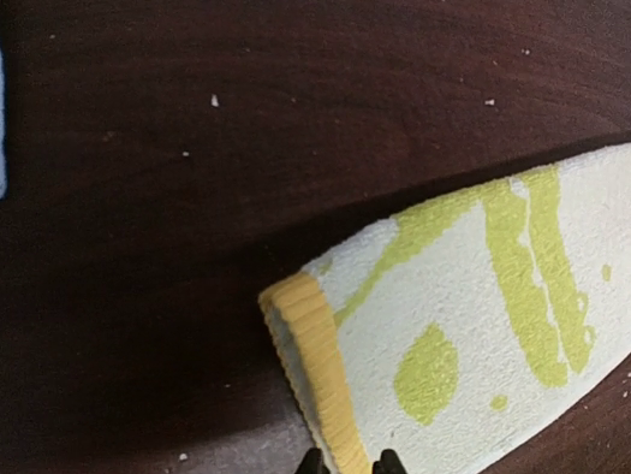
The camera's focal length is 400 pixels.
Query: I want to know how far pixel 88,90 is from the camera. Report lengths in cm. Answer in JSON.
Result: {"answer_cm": 12.3}
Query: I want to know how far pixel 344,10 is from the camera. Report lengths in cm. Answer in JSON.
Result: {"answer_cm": 15.1}
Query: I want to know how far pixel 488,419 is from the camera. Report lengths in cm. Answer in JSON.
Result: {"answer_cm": 15.3}
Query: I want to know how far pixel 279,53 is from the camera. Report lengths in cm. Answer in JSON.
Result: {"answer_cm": 14.2}
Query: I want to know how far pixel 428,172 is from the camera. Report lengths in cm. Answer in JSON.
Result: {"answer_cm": 15.7}
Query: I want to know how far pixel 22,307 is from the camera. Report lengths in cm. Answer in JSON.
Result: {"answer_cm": 11.3}
